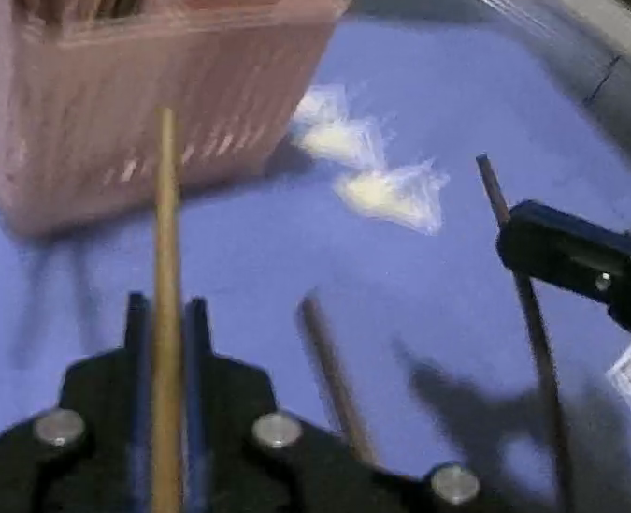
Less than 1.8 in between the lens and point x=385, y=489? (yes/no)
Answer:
no
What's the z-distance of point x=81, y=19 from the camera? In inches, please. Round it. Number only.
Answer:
10
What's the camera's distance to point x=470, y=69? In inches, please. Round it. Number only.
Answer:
22
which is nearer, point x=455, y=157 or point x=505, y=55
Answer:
point x=455, y=157
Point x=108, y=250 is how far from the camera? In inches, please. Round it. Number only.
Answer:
10
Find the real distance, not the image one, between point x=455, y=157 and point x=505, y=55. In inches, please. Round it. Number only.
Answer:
12
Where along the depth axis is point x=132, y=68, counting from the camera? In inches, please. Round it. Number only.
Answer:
7
